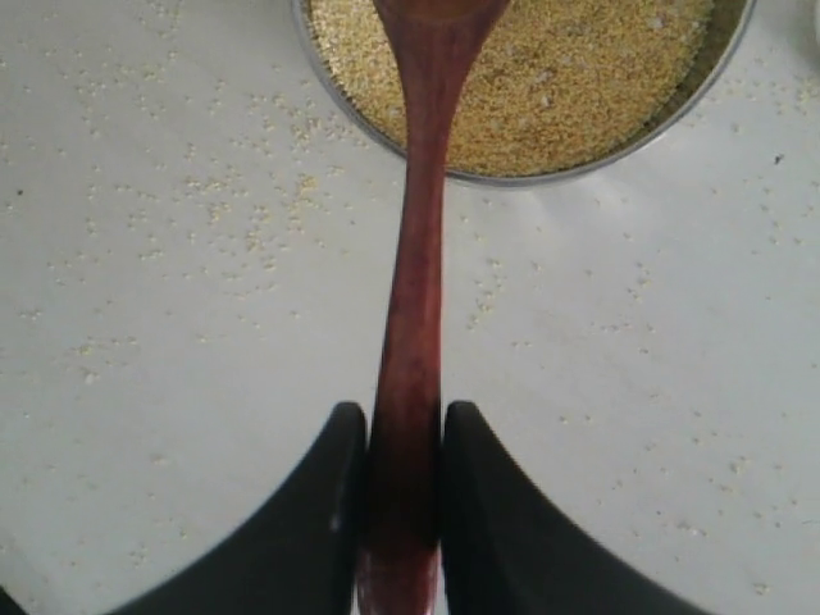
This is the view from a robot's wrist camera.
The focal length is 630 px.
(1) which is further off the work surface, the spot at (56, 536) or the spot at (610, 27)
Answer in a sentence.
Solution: It's the spot at (610, 27).
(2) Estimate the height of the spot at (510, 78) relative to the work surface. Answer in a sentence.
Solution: It's 3.8 cm up.
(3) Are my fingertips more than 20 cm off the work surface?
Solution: no
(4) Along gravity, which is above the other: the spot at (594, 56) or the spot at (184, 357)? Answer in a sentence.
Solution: The spot at (594, 56) is higher.
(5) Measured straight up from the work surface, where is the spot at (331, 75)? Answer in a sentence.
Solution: Its height is 5.7 cm.
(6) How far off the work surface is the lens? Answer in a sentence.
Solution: The camera is at 25.5 cm.
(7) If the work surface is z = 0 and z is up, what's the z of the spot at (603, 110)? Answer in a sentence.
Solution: Its height is 4.6 cm.
